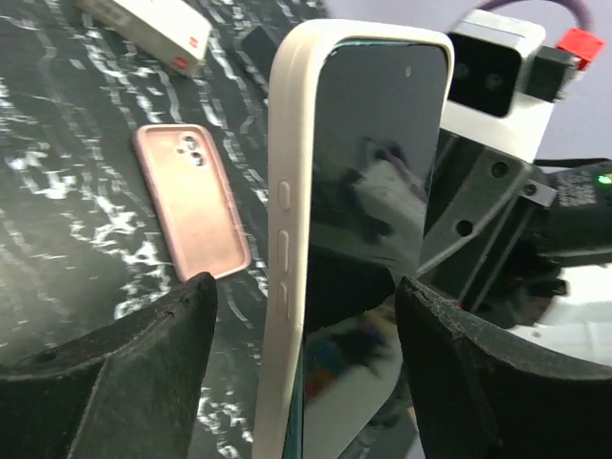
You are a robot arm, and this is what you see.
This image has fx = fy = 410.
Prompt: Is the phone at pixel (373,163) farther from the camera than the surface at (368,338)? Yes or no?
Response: no

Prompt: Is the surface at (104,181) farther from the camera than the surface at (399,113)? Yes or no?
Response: yes

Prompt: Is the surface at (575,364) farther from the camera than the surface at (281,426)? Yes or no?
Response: no

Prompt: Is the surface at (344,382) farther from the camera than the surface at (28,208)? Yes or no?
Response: no

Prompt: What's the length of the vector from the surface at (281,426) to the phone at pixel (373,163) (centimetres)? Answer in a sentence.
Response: They're about 8.5 cm apart.

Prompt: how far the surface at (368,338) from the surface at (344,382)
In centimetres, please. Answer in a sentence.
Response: That's roughly 1.7 cm.

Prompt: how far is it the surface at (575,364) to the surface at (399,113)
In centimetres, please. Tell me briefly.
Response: Straight line: 7.6 cm.

